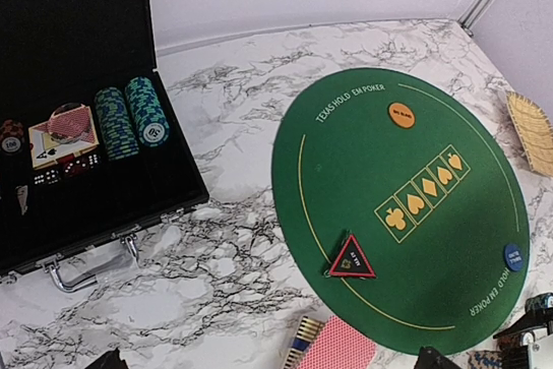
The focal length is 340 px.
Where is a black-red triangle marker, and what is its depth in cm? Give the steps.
Position in the image: (352, 264)
Edge pixels: (352, 277), (353, 235)
Apparent size = √((353 - 352)² + (277 - 235)²) = 42 px
True size ≈ 5.2 cm
Distance = focal length × true size / apparent size = 340 × 5.2 / 42 = 42.1 cm
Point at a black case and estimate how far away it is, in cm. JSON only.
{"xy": [44, 25], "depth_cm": 30.9}
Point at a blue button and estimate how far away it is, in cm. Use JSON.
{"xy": [514, 259], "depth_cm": 45.9}
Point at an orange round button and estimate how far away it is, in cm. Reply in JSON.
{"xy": [401, 115], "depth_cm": 53.2}
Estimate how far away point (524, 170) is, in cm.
56.2
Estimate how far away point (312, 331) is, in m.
0.349
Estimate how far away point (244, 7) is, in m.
0.509
